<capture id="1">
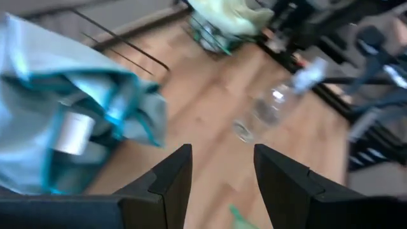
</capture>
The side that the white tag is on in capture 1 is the left.
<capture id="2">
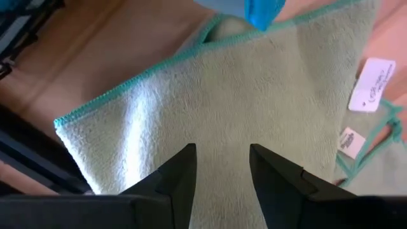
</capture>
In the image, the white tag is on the right.
